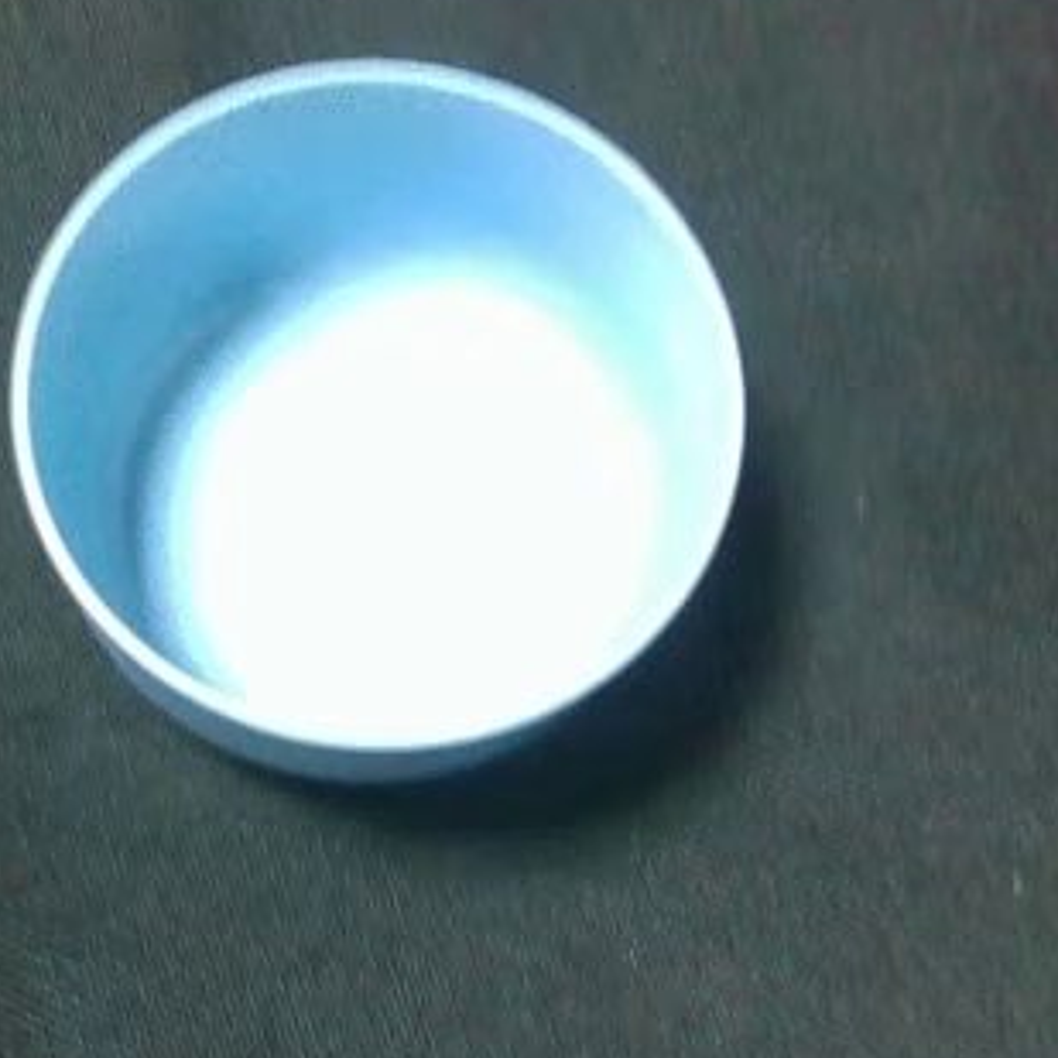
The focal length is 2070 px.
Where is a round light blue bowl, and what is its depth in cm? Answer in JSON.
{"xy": [378, 357], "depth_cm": 37.0}
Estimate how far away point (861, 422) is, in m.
0.376
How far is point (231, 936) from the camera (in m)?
0.354
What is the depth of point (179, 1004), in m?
0.351
